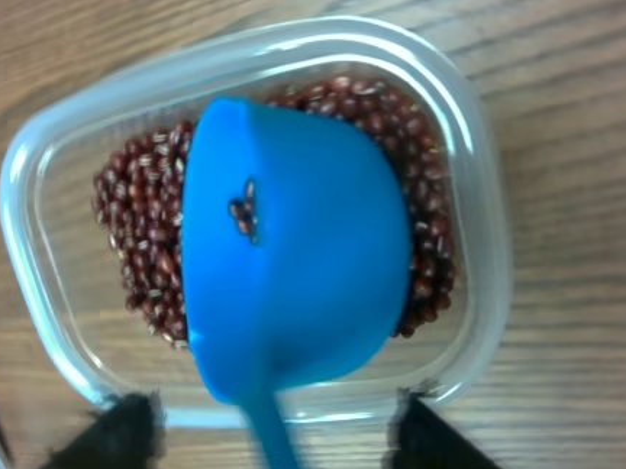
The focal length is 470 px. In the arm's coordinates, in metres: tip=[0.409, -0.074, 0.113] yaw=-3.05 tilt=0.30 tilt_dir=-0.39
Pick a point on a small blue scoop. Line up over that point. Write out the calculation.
Small blue scoop: pixel (296, 284)
Going straight down, the gripper lands at: (305, 363)
Error right in the image ~ -0.003 m
Error up in the image ~ 0.021 m
Image right, in the arm's axes = (cos(yaw), sin(yaw)) = (cos(-3.05), sin(-3.05)) = (-0.996, -0.091)
Image up, in the arm's axes = (-sin(yaw), cos(yaw)) = (0.091, -0.996)
Move = error right * image right + error up * image up = -0.003 * (-0.996, -0.091) + 0.021 * (0.091, -0.996) = (0.005, -0.021) m
New position = tip + move = (0.409, -0.074) + (0.005, -0.021) = (0.414, -0.095) m
Length of the move = sqrt(0.005**2 + (-0.021)**2) = 0.022 m
Lined up before moving (within 0.02 m)? 0.022 >= 0.02, so no
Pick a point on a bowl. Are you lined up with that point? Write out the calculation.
Bowl: pixel (39, 199)
Going straight down, the gripper lands at: (305, 363)
Error right in the image ~ -0.104 m
Error up in the image ~ 0.029 m
Image right, in the arm's axes = (cos(yaw), sin(yaw)) = (cos(-3.05), sin(-3.05)) = (-0.996, -0.091)
Image up, in the arm's axes = (-sin(yaw), cos(yaw)) = (0.091, -0.996)
Move = error right * image right + error up * image up = -0.104 * (-0.996, -0.091) + 0.029 * (0.091, -0.996) = (0.106, -0.019) m
New position = tip + move = (0.409, -0.074) + (0.106, -0.019) = (0.515, -0.093) m
Length of the move = sqrt(0.106**2 + (-0.019)**2) = 0.108 m
Lined up (within 0.02 m)? 0.108 >= 0.02, so no
